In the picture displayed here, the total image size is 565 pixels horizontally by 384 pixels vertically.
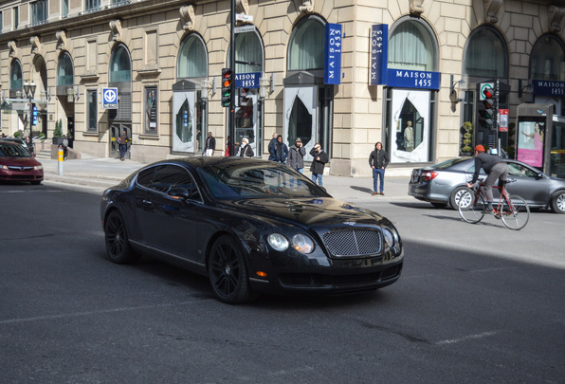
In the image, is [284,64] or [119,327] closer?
[119,327]

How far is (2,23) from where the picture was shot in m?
55.7

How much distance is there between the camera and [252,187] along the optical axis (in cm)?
815

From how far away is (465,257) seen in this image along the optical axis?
10.8 meters

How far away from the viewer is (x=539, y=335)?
6378 millimetres

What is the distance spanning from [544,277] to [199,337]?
5.30 meters

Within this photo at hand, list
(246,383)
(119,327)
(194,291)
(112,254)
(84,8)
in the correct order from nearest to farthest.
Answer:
(246,383) → (119,327) → (194,291) → (112,254) → (84,8)

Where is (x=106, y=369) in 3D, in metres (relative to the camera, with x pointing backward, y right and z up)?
(-5.12, -1.26, -1.27)

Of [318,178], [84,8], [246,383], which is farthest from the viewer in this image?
[84,8]

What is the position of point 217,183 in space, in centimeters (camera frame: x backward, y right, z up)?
(-805, -73, 10)

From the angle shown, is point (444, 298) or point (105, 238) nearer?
point (444, 298)

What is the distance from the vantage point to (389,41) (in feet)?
94.9

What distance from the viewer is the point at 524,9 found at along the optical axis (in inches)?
1288

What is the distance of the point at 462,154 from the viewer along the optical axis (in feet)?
102

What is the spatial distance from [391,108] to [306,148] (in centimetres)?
383

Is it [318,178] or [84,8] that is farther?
[84,8]

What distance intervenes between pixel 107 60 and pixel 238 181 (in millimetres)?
35994

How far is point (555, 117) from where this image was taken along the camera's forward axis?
24587mm

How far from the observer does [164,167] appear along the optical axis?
8936 mm

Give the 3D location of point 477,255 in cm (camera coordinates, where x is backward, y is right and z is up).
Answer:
(-1107, 301, -98)

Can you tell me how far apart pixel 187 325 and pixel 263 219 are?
1314 mm

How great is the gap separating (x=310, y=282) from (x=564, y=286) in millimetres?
3710

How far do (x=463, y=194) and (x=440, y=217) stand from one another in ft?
2.44
